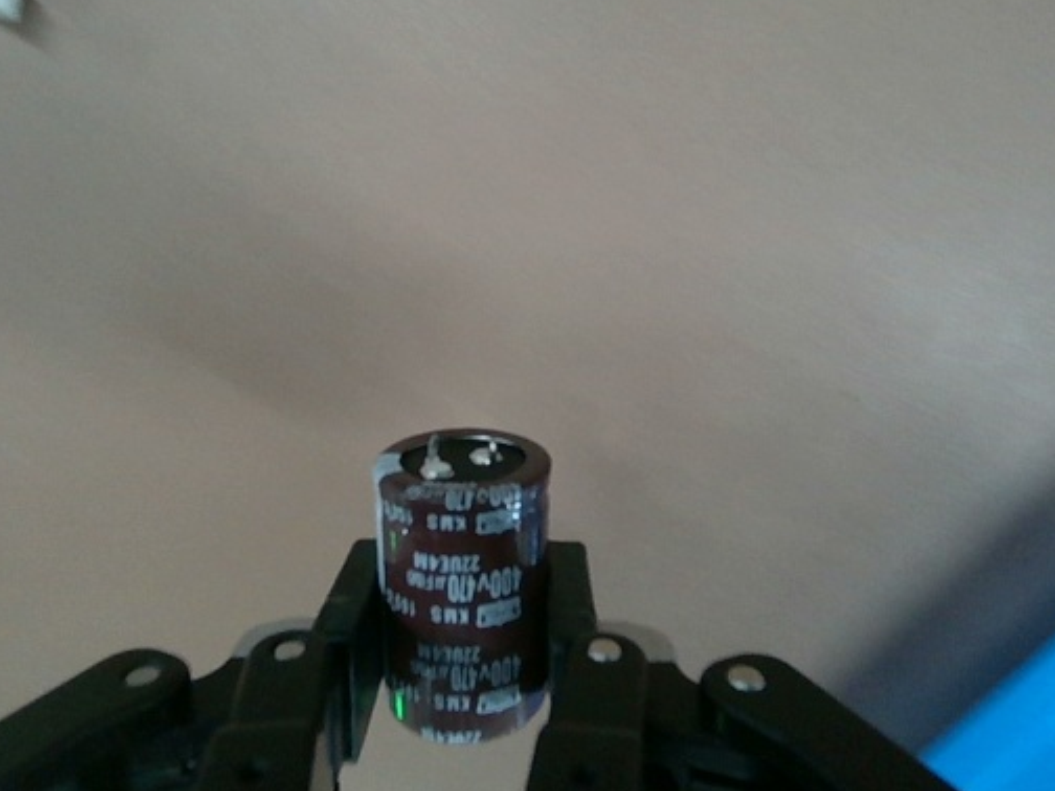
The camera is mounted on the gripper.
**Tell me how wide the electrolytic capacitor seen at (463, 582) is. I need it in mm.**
28 mm

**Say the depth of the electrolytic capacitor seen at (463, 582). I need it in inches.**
5.2 in

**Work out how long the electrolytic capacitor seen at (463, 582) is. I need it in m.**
0.053 m

